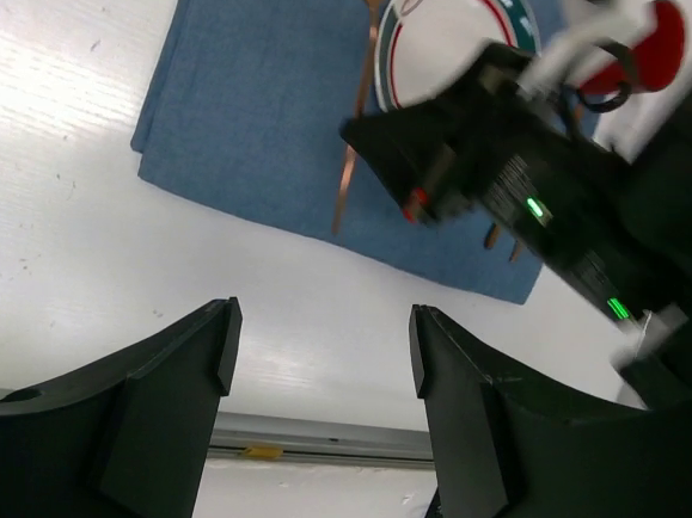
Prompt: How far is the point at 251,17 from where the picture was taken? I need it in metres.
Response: 0.371 metres

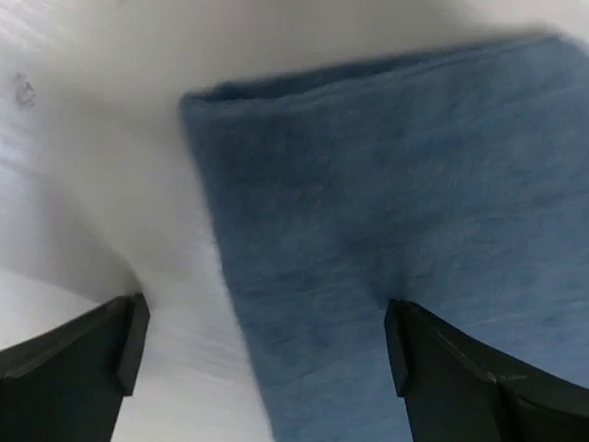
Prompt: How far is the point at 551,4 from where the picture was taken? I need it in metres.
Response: 0.121 metres

